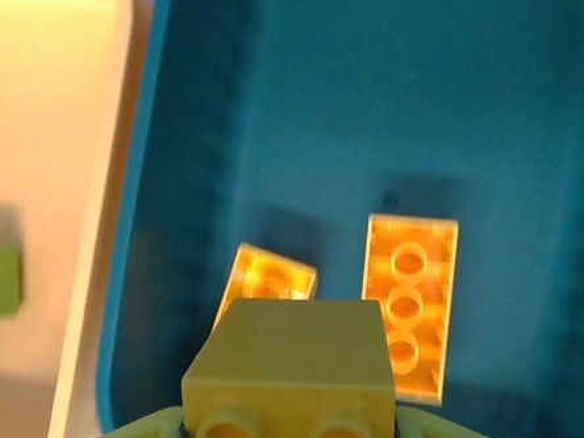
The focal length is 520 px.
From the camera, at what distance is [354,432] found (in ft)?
0.234

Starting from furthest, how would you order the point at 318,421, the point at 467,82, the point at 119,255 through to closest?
the point at 467,82 > the point at 119,255 > the point at 318,421

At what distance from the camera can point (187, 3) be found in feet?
0.566

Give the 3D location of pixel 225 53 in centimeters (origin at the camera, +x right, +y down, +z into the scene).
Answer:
(-2.6, -6.5, 20.6)

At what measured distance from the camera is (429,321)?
184mm

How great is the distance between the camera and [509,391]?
0.641ft

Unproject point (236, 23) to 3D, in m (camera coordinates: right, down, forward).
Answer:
(-0.022, -0.078, 0.210)

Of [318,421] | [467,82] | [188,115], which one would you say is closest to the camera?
[318,421]

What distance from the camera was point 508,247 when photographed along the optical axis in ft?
0.657

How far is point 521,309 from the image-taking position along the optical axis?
0.197m

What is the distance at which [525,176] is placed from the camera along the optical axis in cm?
20.1

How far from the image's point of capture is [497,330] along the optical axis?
0.198 metres

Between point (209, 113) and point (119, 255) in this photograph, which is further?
point (209, 113)

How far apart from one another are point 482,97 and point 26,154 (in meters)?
0.203

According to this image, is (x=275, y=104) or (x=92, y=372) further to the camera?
(x=275, y=104)

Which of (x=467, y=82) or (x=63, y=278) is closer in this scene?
(x=467, y=82)

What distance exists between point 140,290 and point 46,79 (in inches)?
5.13

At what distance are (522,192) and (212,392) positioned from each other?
165 mm

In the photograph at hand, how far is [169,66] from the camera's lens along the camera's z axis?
16.9 cm

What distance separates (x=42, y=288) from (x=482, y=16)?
0.224m

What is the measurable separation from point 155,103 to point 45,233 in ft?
0.365

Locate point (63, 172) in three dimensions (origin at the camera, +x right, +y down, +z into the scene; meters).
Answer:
(-0.105, -0.021, 0.237)

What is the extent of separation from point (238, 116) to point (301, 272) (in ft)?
0.240
